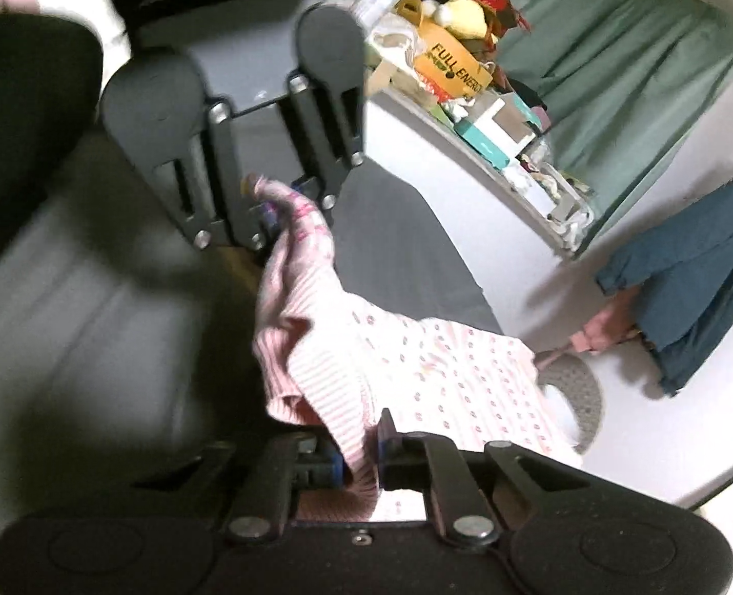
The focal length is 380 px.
please estimate depth for point (314, 54)
Measure in meters. Digits only.
0.107
From where this photo was taken, how far away is point (632, 194)? Measure in meters. Digits only.
1.002
Which is nearer in depth, point (93, 433) or point (287, 79)?
point (287, 79)
Next, the distance between point (547, 224) and point (314, 54). Measure in meters. Digits only.
1.101
Does point (547, 224) fall at a range of less than 0.4 metres from the camera? Yes or no?
No
At what distance from the camera does point (590, 67) appear? Measure in meters. Digits only.
1.103
